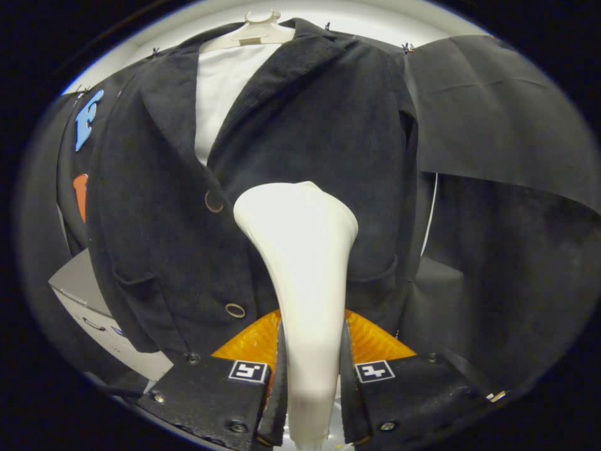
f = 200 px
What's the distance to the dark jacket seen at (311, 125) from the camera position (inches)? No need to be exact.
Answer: Roughly 7 in.
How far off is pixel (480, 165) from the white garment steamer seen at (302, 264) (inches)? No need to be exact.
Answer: About 23 in.
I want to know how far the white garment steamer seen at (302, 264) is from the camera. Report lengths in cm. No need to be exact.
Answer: I'd say 12 cm.
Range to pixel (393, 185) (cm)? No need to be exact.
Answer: Looks like 18 cm.
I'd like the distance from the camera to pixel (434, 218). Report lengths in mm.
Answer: Approximately 658 mm.
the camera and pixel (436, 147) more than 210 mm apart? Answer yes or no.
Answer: Yes
